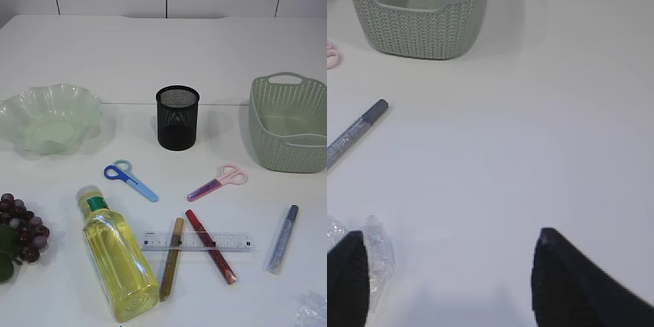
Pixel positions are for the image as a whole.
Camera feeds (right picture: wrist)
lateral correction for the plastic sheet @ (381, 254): left
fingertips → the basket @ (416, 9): 36.4 centimeters
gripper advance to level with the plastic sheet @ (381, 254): 18.2 centimeters
